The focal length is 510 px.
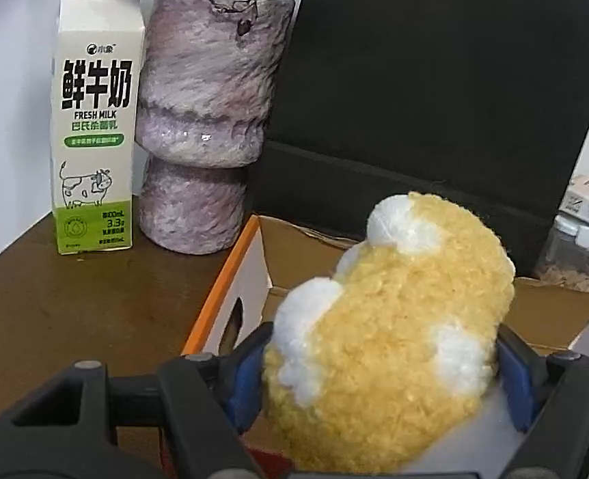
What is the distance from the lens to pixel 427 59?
362 millimetres

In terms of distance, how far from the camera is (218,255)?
1.579 feet

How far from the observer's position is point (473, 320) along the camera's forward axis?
0.124 m

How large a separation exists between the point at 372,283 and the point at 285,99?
296 millimetres

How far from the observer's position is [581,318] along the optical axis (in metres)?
0.412

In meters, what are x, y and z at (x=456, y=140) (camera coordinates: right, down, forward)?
(0.127, -0.078, 0.383)

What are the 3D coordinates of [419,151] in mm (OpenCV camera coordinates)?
(98, -70, 393)

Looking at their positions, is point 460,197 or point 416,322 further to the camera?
point 460,197

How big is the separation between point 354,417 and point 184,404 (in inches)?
1.61

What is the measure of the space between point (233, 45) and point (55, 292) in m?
0.243

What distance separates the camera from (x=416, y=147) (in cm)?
39.2

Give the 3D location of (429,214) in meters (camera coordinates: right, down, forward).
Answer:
(0.038, -0.007, 0.141)

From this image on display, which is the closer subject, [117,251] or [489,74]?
[489,74]

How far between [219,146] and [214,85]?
51 mm

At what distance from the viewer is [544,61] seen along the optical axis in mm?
338

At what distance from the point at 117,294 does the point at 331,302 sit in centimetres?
31.7

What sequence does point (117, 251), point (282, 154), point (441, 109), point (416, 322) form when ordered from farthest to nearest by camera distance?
point (117, 251)
point (282, 154)
point (441, 109)
point (416, 322)

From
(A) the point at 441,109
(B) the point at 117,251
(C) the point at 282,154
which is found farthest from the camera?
(B) the point at 117,251

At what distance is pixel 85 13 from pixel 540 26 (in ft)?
1.160

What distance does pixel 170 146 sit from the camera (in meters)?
0.407

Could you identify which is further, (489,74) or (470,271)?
(489,74)

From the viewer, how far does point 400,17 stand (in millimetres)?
354

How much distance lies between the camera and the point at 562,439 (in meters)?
0.067
